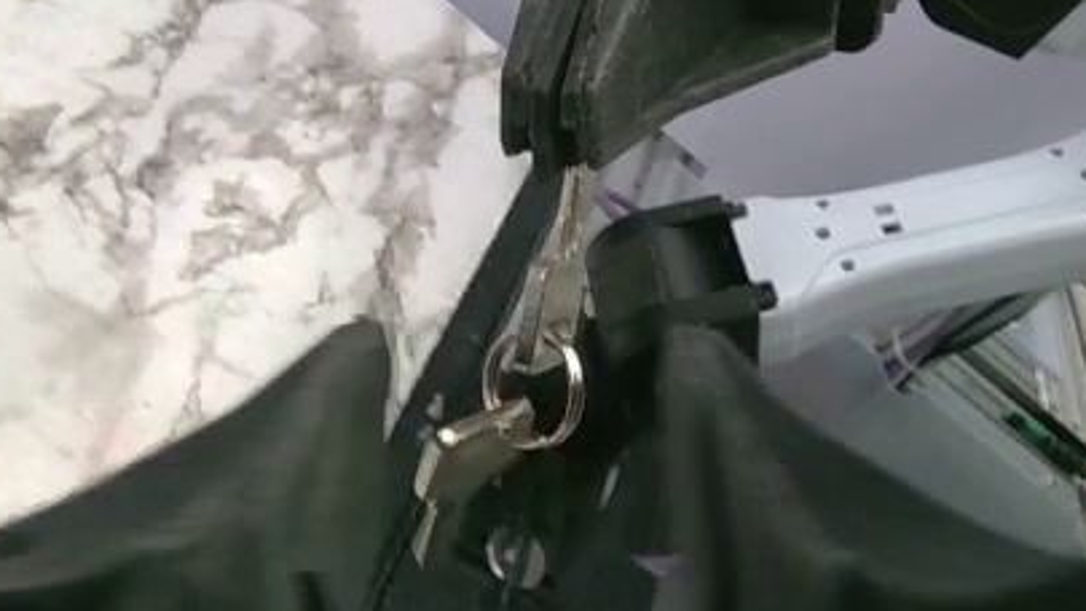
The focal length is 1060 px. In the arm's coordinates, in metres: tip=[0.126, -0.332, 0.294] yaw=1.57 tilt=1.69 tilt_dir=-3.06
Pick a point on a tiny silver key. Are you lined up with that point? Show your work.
Tiny silver key: at (467, 454)
Where the gripper would land if it went straight down: below the picture
Error right in the picture ≈ 0.135 m
Error up in the picture ≈ 0.186 m
Picture right, in the arm's axes = (cos(yaw), sin(yaw)) = (cos(1.57), sin(1.57)) = (0.001, 1.000)
Picture up, in the arm's axes = (-sin(yaw), cos(yaw)) = (-1.000, 0.001)
Move = error right × picture right + error up × picture up = 0.135 × (0.001, 1.000) + 0.186 × (-1.000, 0.001) = (-0.186, 0.135) m
Goal = tip + move = (0.126, -0.332) + (-0.186, 0.135) = (-0.060, -0.197) m
Distance to move = √((-0.186)² + 0.135²) = 0.230 m
Lined up (within 0.02 m)? 0.230 ≥ 0.02, so no
